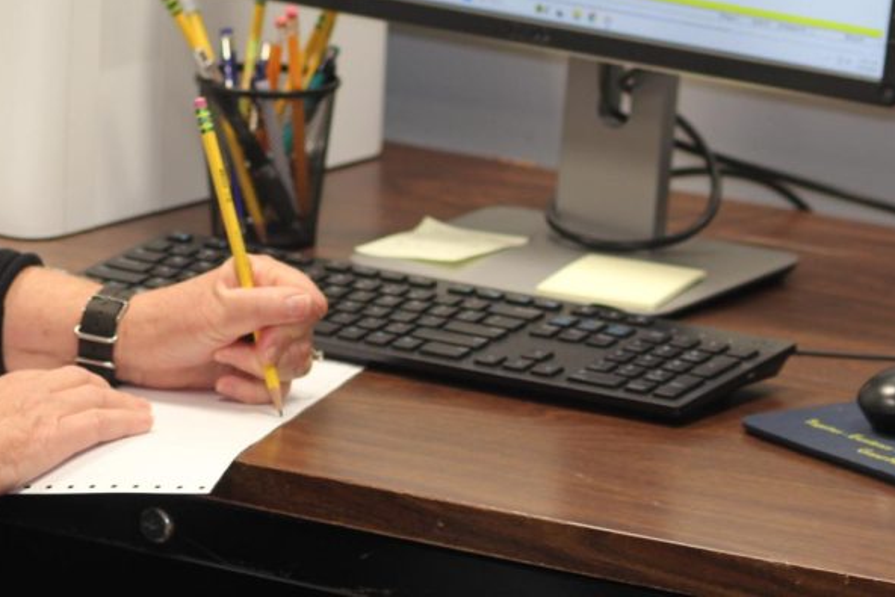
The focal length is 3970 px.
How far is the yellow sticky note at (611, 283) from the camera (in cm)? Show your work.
Edge pixels: (535, 287), (705, 273)
Physical span parallel to the image plane ≈ 10.9 cm
Span in the image = √((705 − 535)² + (287 − 273)²) = 171 px
Depth = focal length × physical span ÷ span in the image = 3970 × 10.9 ÷ 171 = 253.1 cm
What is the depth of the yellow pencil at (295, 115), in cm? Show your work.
Edge pixels: (293, 20), (301, 210)
Physical span parallel to the image plane ≈ 12.5 cm
Span in the image = √((301 − 293)² + (210 − 20)²) = 190 px
Depth = focal length × physical span ÷ span in the image = 3970 × 12.5 ÷ 190 = 261.2 cm
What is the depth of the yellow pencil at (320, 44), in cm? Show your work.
Edge pixels: (328, 9), (303, 88)
Physical span parallel to the image plane ≈ 5.5 cm
Span in the image = √((328 − 303)² + (88 − 9)²) = 83 px
Depth = focal length × physical span ÷ span in the image = 3970 × 5.5 ÷ 83 = 263.1 cm
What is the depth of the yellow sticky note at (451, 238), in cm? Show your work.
Edge pixels: (355, 252), (527, 239)
Physical span parallel to the image plane ≈ 11.4 cm
Span in the image = √((527 − 355)² + (252 − 239)²) = 172 px
Depth = focal length × physical span ÷ span in the image = 3970 × 11.4 ÷ 172 = 263.1 cm
